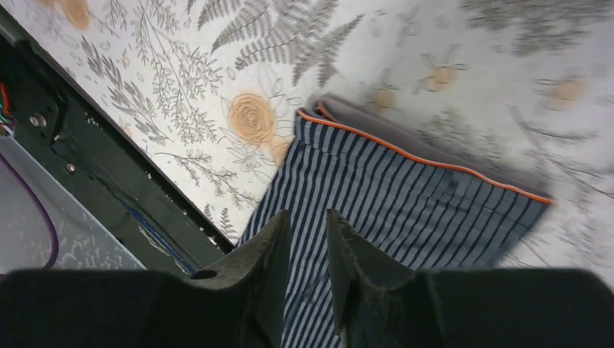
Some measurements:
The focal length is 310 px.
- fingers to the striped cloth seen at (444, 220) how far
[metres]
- Around 0.103 meters to the striped cloth seen at (444, 220).
